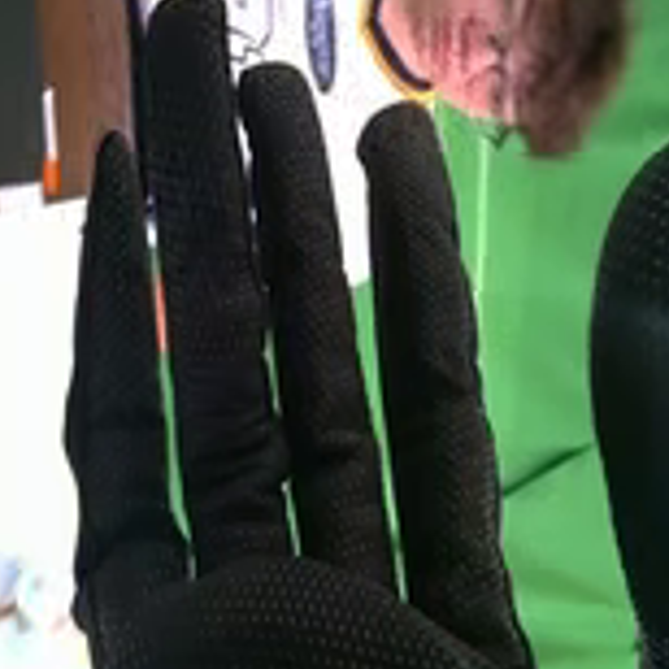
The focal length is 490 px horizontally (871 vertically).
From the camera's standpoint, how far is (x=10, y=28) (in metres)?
0.25

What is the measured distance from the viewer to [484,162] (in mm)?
1230

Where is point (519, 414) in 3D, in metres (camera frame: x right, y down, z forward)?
(0.458, 0.114, 1.255)

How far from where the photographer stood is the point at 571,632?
1267 millimetres

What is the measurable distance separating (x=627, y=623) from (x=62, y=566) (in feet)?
4.43

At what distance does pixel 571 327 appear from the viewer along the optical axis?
4.060 ft

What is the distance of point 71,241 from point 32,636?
0.451 ft

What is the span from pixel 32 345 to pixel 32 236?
0.113 ft

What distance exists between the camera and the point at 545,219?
1.23 m

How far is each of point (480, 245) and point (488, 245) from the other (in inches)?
0.80

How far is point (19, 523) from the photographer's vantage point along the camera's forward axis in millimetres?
248

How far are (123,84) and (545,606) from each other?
1235 millimetres

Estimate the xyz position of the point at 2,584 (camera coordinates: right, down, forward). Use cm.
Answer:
(-16.8, 7.1, 23.4)

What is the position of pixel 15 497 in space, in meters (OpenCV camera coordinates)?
(-0.168, 0.048, 0.244)

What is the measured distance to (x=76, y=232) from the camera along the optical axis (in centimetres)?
31.2

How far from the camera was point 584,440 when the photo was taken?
4.075 feet

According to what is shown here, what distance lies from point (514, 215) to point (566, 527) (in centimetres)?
45.7

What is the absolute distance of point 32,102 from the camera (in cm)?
26.7
